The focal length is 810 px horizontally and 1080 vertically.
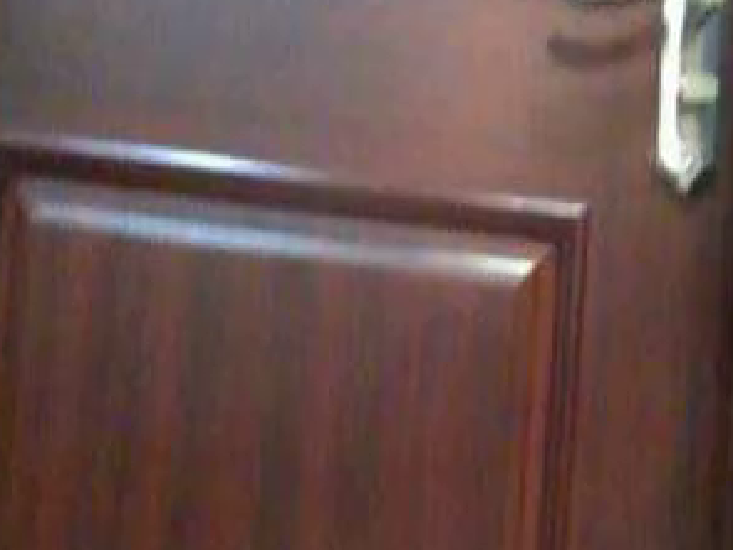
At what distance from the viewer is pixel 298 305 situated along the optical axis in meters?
0.602

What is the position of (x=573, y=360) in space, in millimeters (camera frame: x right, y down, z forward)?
(153, 47, 583)

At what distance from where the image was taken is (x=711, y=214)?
583mm

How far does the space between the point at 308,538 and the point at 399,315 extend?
138 millimetres

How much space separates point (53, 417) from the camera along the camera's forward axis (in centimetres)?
60.7

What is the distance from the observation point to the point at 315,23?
0.616 meters

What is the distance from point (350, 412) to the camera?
0.594m

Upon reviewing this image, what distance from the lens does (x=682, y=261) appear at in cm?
58.2

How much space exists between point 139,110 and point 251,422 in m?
0.189

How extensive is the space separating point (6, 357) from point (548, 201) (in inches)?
15.78

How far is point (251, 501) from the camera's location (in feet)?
1.948

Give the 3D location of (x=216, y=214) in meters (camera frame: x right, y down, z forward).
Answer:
(-0.107, -0.032, 0.610)

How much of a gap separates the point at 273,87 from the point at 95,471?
0.801 ft

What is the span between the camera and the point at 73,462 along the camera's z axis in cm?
60.3

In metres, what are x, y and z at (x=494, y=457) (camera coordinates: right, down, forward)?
(0.094, 0.100, 0.584)

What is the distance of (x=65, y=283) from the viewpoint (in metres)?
0.614

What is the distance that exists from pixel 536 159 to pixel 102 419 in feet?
1.131

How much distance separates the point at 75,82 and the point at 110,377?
0.163 metres
